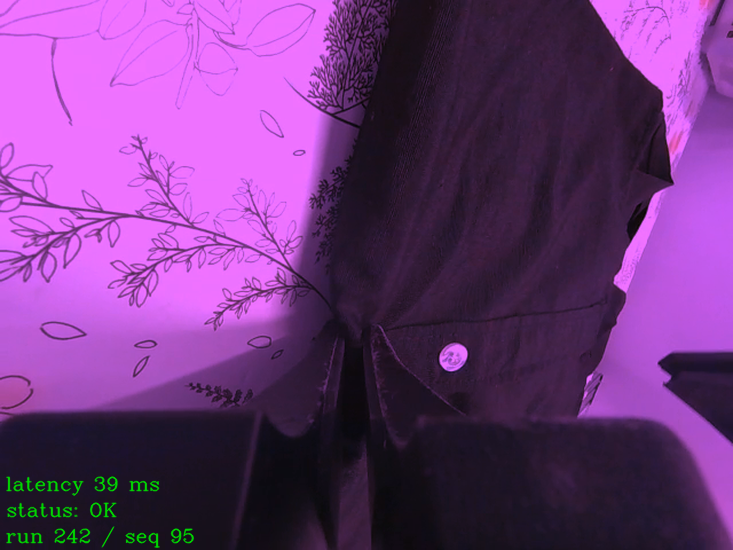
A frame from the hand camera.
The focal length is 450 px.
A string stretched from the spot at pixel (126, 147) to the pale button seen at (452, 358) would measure 15.7 centimetres.
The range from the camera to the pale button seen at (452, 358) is 20.1 centimetres.
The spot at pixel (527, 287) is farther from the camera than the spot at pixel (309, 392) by 15.0 centimetres.
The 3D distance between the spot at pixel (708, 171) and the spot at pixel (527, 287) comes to 56.6 centimetres.
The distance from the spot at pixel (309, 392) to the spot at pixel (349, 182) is 6.6 centimetres.
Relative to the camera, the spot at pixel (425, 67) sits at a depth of 12.4 centimetres.
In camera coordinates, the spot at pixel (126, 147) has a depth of 8.4 centimetres.
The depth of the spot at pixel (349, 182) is 13.0 centimetres.
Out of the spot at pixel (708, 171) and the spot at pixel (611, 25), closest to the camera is the spot at pixel (611, 25).
